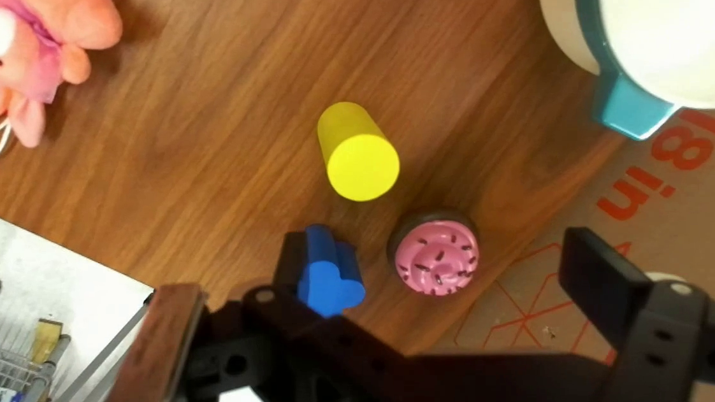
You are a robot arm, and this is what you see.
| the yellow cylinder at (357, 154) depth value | 7.4 in. |
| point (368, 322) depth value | 12.1 in. |
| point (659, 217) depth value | 10.3 in. |
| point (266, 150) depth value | 9.9 in. |
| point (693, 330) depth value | 3.8 in. |
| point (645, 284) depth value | 5.0 in. |
